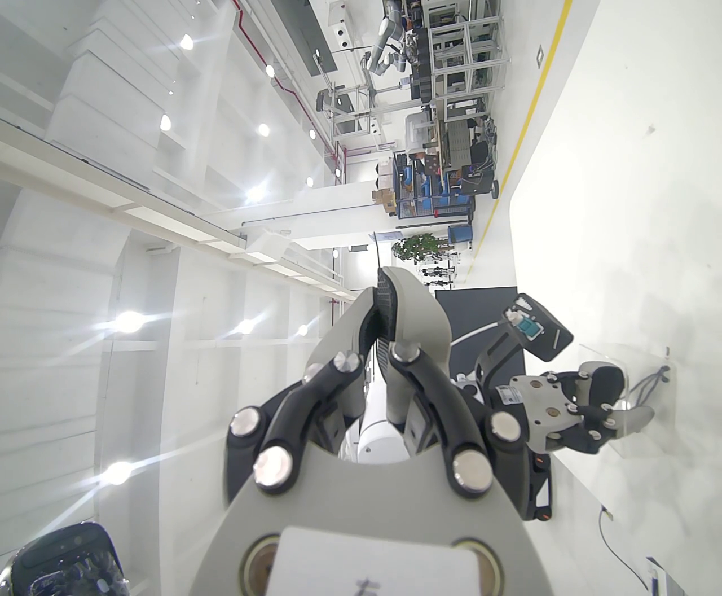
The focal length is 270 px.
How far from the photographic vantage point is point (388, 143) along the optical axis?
18.839 ft

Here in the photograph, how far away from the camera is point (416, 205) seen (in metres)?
4.438

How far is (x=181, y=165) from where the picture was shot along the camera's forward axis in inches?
121.13

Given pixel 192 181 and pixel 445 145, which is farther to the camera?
pixel 445 145

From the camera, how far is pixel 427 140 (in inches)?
164.98

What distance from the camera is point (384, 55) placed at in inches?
136.30

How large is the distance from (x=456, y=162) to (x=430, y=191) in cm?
54.2

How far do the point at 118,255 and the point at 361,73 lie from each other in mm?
4552

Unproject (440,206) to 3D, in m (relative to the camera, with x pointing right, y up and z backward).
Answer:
(1.085, 1.264, -4.512)

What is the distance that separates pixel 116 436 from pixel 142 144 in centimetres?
301.8

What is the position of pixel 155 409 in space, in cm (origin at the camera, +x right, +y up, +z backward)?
(-240.7, -138.1, -270.8)

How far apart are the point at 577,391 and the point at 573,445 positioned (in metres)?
0.066

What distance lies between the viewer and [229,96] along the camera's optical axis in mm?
3597

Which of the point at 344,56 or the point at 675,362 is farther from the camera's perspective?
the point at 344,56

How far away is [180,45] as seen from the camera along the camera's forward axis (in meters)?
2.856

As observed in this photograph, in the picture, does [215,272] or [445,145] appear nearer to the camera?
[215,272]

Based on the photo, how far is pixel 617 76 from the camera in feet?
0.889
